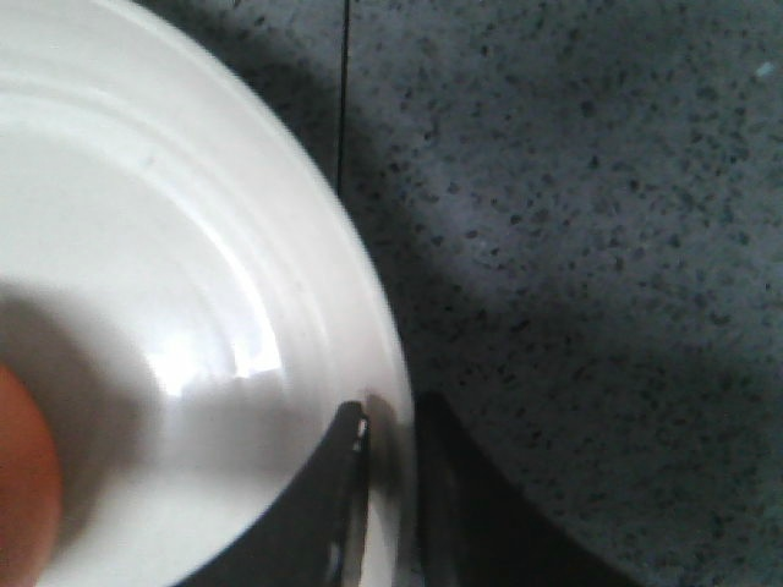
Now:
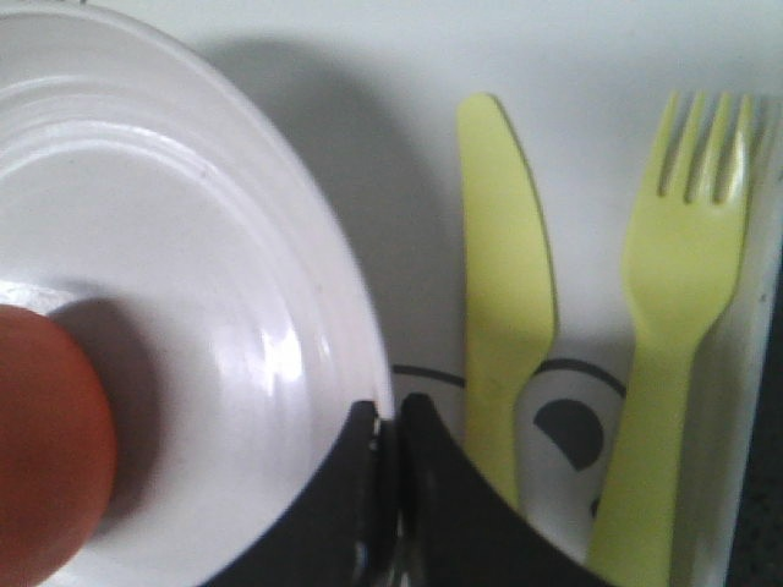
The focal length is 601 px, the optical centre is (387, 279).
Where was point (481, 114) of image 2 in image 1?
out of view
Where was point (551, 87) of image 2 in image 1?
out of view
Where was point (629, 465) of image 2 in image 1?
out of view
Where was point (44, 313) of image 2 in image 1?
out of view
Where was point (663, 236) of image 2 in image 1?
out of view
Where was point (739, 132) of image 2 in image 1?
out of view
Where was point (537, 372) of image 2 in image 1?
out of view
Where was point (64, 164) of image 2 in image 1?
out of view
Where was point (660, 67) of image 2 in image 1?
out of view
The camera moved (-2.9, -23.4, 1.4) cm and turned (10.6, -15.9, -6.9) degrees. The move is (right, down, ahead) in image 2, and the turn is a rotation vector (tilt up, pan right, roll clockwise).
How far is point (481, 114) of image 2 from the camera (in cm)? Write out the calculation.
In image 1: out of view, so can't triangulate
Depth by eye ≈ 16.8 cm
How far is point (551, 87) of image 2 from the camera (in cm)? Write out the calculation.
In image 1: out of view, so can't triangulate
Depth by eye ≈ 16.5 cm
